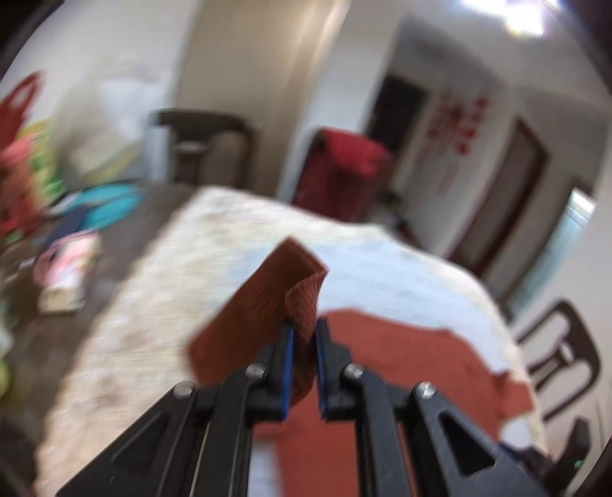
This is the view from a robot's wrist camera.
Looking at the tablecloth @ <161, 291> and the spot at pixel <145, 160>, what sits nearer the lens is the tablecloth @ <161, 291>.
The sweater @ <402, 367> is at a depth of 28.2 cm.
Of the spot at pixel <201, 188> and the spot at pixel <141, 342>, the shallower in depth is the spot at pixel <141, 342>.
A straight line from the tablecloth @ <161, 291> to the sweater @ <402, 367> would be 34.4 cm long.
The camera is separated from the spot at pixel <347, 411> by 6.3 cm.
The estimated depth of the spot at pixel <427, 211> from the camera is 248.8 cm.
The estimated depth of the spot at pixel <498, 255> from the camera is 223.7 cm.
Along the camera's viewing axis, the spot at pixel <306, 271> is 12.9 cm out.
